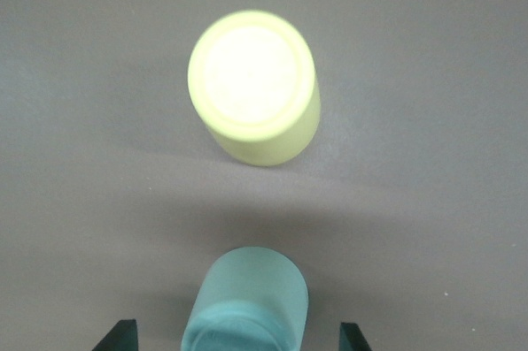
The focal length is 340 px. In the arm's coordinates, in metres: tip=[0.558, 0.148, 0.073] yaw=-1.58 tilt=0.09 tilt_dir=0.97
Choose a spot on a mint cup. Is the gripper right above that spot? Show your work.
Mint cup: pixel (254, 294)
Spot straight below the gripper: (241, 331)
Offset right in the image: about 0.006 m
Offset up in the image: about 0.015 m
Image right, in the arm's axes = (cos(yaw), sin(yaw)) = (cos(-1.58), sin(-1.58)) = (-0.009, -1.000)
Image up, in the arm's axes = (-sin(yaw), cos(yaw)) = (1.000, -0.009)
Move = offset right * image right + offset up * image up = 0.006 * (-0.009, -1.000) + 0.015 * (1.000, -0.009) = (0.015, -0.006) m
Goal = tip + move = (0.558, 0.148) + (0.015, -0.006) = (0.573, 0.142) m
Length of the move = sqrt(0.015^2 + (-0.006)^2) = 0.016 m
Lined up (within 0.02 m)? 0.016 < 0.02, so yes
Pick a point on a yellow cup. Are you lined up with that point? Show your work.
Yellow cup: pixel (254, 86)
Spot straight below the gripper: (241, 331)
Offset right in the image: about 0.009 m
Offset up in the image: about 0.113 m
Image right, in the arm's axes = (cos(yaw), sin(yaw)) = (cos(-1.58), sin(-1.58)) = (-0.009, -1.000)
Image up, in the arm's axes = (-sin(yaw), cos(yaw)) = (1.000, -0.009)
Move = offset right * image right + offset up * image up = 0.009 * (-0.009, -1.000) + 0.113 * (1.000, -0.009) = (0.113, -0.010) m
Goal = tip + move = (0.558, 0.148) + (0.113, -0.010) = (0.671, 0.138) m
Length of the move = sqrt(0.113^2 + (-0.010)^2) = 0.113 m
Lined up (within 0.02 m)? 0.113 >= 0.02, so no
